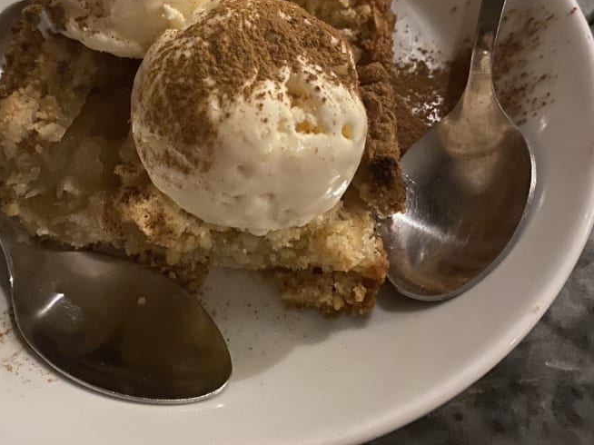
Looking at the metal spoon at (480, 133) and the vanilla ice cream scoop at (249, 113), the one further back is the metal spoon.
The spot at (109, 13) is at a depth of 264mm.
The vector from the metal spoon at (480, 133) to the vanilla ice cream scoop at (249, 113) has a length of 72mm.
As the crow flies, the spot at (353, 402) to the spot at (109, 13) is 110mm.
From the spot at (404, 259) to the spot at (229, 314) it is 47mm.
